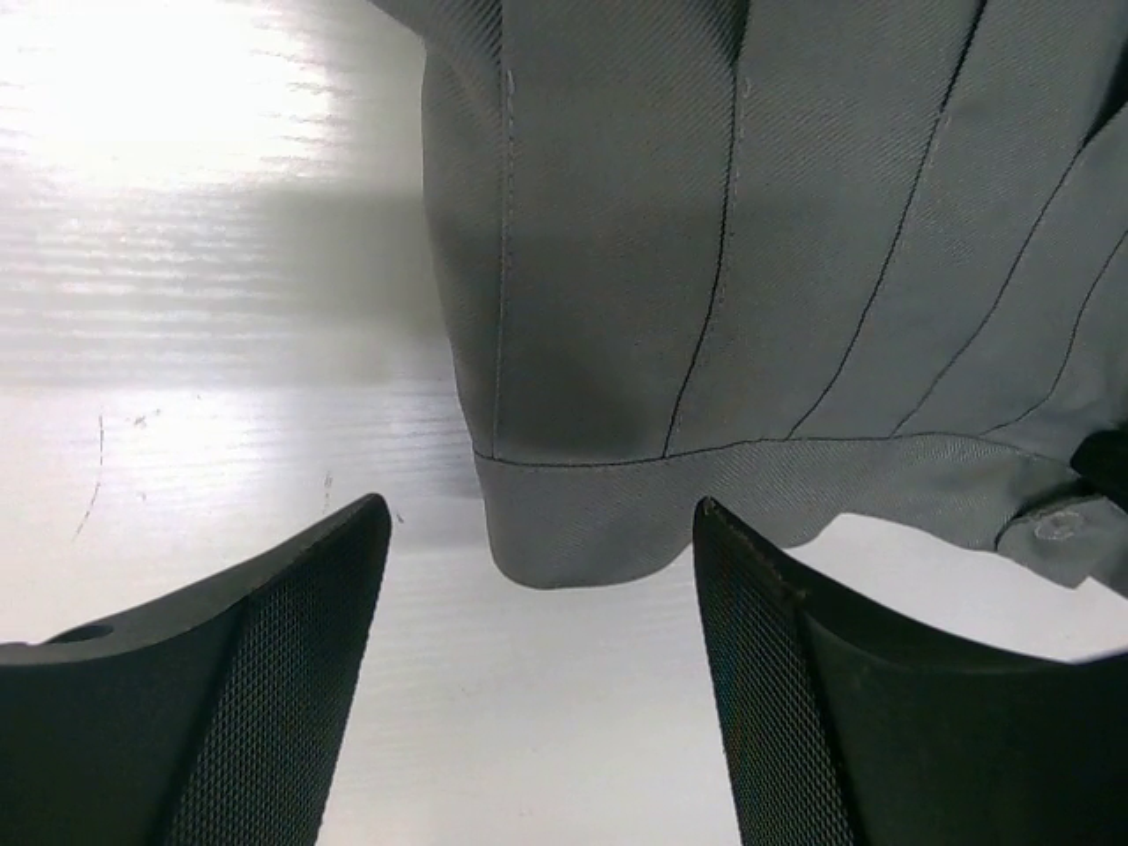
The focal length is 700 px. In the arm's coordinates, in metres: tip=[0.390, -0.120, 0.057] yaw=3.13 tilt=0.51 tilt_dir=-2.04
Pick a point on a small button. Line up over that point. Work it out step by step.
Small button: at (1060, 522)
Going straight down, the gripper lands at: (520, 467)
Gap right in the picture: about 0.181 m
Gap up in the picture: about -0.046 m
Picture right, in the arm's axes = (cos(yaw), sin(yaw)) = (cos(3.13), sin(3.13)) = (-1.000, 0.012)
Picture up, in the arm's axes = (-sin(yaw), cos(yaw)) = (-0.012, -1.000)
Move = gap right * picture right + gap up * picture up = 0.181 * (-1.000, 0.012) + (-0.046) * (-0.012, -1.000) = (-0.180, 0.048) m
Target = tip + move = (0.390, -0.120) + (-0.180, 0.048) = (0.210, -0.072) m
Length of the move = sqrt((-0.180)^2 + 0.048^2) = 0.186 m
Already lined up (within 0.02 m)? 0.186 >= 0.02, so no
